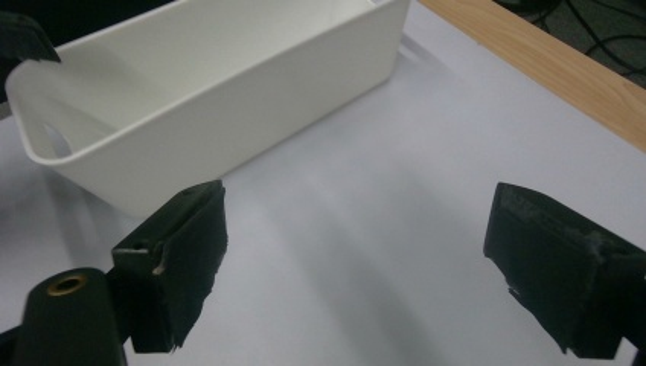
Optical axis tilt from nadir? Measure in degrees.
29

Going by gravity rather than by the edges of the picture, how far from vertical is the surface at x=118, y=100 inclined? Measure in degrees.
1

